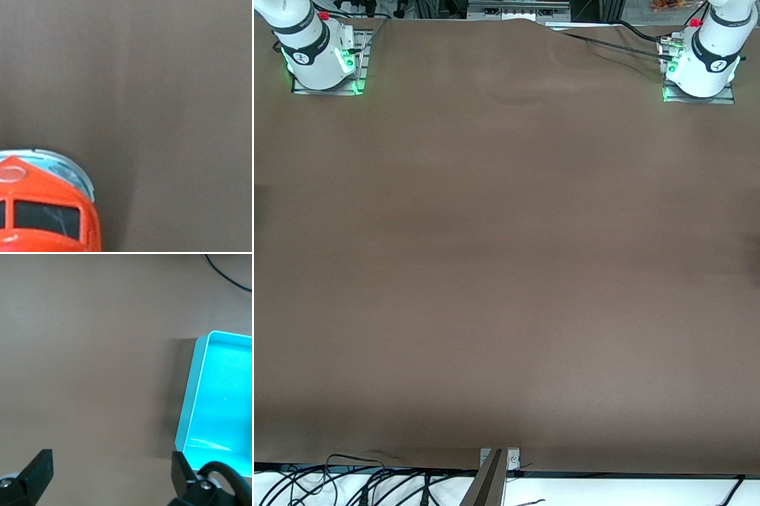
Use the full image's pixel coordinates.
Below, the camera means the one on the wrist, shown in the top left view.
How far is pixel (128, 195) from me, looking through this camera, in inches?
6.8

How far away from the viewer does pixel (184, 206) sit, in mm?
177

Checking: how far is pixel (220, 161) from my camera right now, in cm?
17.7

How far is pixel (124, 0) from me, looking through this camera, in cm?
16.1

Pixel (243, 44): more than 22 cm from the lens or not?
no

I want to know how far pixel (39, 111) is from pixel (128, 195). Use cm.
4.2

